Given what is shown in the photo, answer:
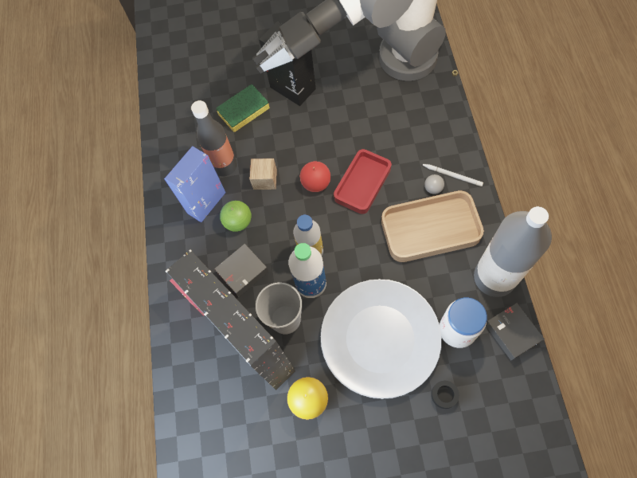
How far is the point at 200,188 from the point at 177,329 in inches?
11.84

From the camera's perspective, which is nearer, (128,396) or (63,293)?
(128,396)

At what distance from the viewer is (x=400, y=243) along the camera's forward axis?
4.025 feet

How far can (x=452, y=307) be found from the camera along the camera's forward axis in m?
1.052

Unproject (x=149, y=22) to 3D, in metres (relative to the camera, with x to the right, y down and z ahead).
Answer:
(-0.453, -0.579, 1.514)

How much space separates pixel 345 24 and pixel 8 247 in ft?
4.981

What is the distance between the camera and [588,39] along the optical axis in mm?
2307

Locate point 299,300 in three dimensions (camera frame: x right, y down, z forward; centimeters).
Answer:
(-3.6, 11.8, 108.3)

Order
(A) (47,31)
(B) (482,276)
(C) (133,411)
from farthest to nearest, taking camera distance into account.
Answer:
(A) (47,31) → (C) (133,411) → (B) (482,276)

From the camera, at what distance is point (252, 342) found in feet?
2.878

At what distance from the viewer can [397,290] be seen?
1172 millimetres

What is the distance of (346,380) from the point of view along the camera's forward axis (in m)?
1.108

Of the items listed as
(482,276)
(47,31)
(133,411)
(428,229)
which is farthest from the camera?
(47,31)

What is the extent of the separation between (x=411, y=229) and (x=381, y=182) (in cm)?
12.6

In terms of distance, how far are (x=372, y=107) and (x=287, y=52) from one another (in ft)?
1.276

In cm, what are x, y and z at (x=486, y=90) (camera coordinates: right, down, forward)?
(66.9, -59.0, 224.7)

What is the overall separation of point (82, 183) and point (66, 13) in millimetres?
897

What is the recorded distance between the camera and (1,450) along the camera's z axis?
6.061 ft

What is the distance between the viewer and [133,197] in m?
2.171

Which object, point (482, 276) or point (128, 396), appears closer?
point (482, 276)

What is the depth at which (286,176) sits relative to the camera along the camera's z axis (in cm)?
131.1

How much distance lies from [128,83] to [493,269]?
187.2 centimetres

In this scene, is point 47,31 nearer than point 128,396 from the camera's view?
No
